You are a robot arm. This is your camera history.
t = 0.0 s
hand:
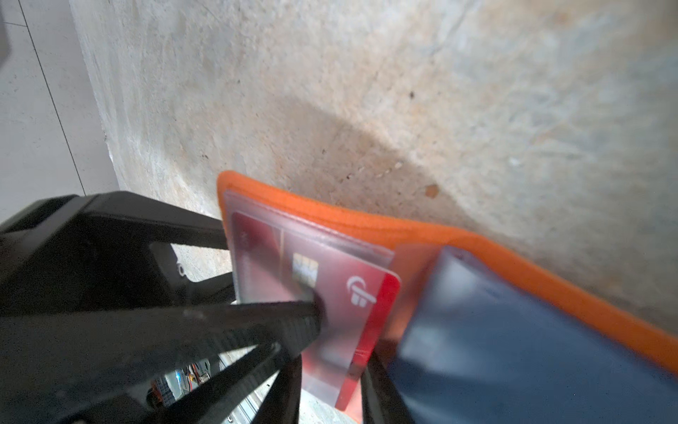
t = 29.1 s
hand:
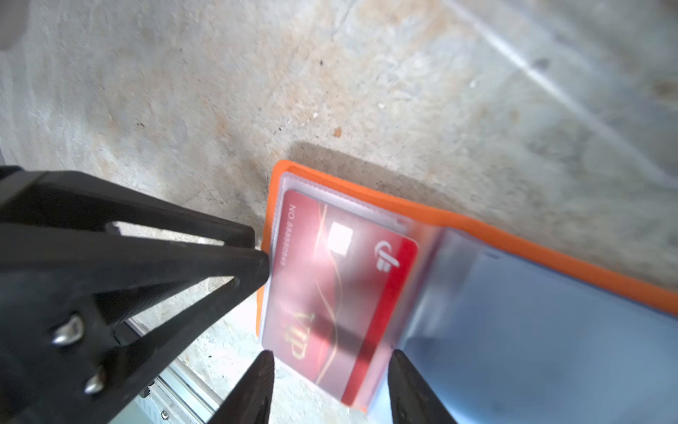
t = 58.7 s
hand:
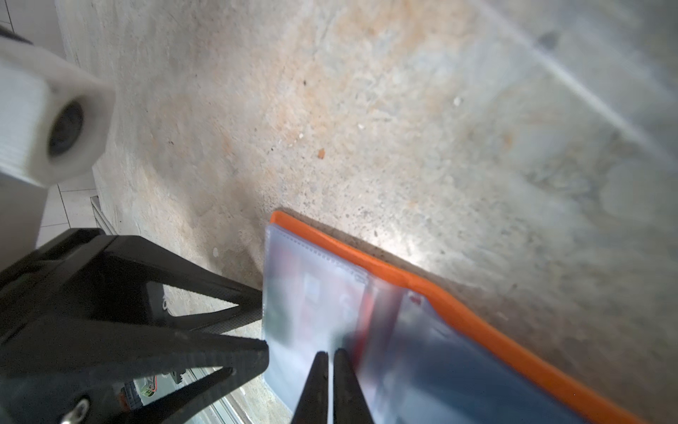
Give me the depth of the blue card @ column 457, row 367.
about 2.8 inches
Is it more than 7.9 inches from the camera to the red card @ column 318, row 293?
no
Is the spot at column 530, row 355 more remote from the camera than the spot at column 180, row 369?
no
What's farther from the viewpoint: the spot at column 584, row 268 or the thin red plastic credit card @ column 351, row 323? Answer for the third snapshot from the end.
the thin red plastic credit card @ column 351, row 323
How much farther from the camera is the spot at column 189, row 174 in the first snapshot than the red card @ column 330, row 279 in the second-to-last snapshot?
3.3 inches
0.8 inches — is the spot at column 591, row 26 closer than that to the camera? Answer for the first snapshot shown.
no
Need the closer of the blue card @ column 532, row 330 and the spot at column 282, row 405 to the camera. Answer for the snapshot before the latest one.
the blue card @ column 532, row 330
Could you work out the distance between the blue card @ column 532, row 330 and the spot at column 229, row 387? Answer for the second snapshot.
about 8.1 inches
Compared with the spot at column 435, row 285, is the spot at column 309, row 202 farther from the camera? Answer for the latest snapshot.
yes
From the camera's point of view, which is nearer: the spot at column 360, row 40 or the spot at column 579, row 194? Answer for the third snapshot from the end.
the spot at column 579, row 194
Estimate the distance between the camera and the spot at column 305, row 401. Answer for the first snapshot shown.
about 6.1 inches
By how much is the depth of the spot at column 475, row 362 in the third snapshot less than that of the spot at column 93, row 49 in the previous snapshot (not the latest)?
3.8 inches
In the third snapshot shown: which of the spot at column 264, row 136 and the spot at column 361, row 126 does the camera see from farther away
the spot at column 264, row 136
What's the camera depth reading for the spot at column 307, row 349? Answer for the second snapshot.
about 4.6 inches
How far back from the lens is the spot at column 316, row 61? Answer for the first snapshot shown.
about 3.2 inches
